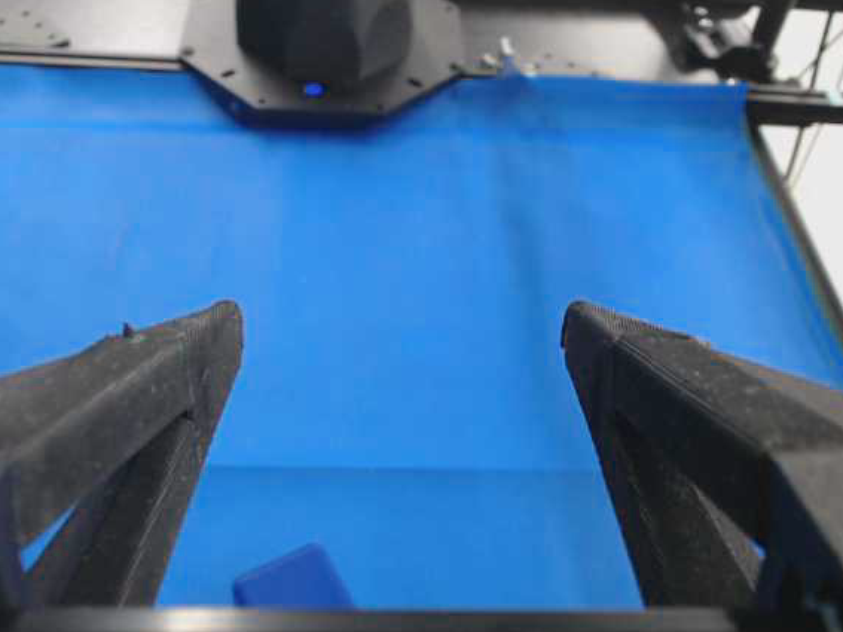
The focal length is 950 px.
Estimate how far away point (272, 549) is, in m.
0.422
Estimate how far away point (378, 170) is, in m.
0.600
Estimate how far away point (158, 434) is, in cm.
14.1
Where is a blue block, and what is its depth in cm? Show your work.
Location: (293, 582)
Edge pixels: (238, 576), (338, 576)
Apparent size = 338 - 238 = 100 px
Real size ≈ 4.1 cm
Distance from the camera = focal length · real size / apparent size = 950 · 4.1 / 100 = 38.9 cm
